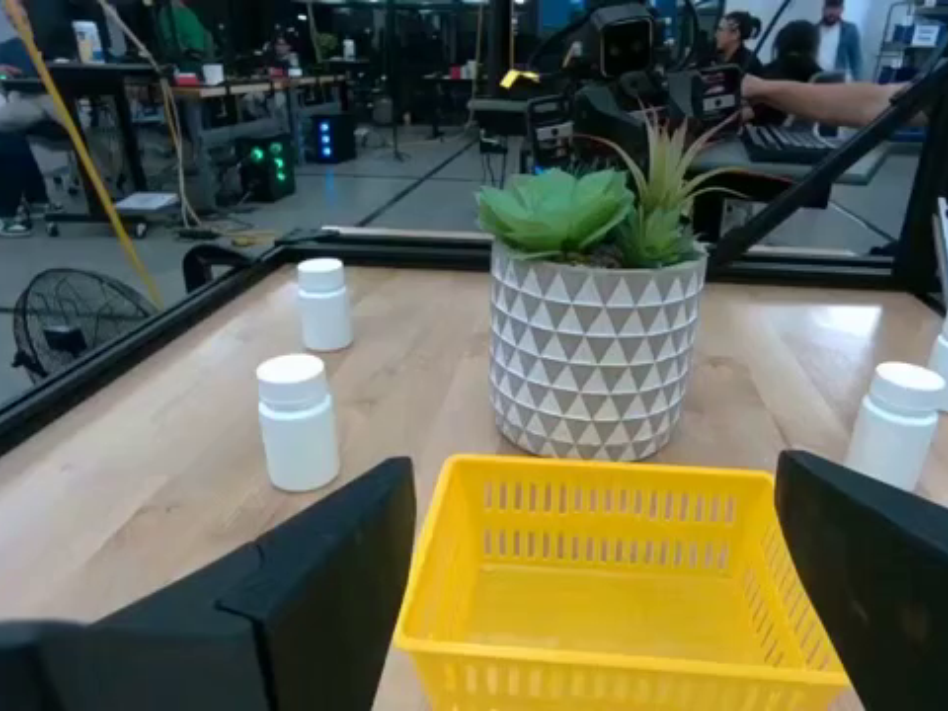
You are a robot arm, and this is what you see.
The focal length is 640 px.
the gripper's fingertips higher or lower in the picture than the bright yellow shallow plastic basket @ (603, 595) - higher
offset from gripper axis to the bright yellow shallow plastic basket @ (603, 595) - right 22 mm / down 146 mm
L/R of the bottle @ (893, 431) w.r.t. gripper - right
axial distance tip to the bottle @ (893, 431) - 226 mm
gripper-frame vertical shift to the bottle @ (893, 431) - down 101 mm
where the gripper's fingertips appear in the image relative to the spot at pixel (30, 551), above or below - above
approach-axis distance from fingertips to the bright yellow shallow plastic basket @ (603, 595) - 146 mm
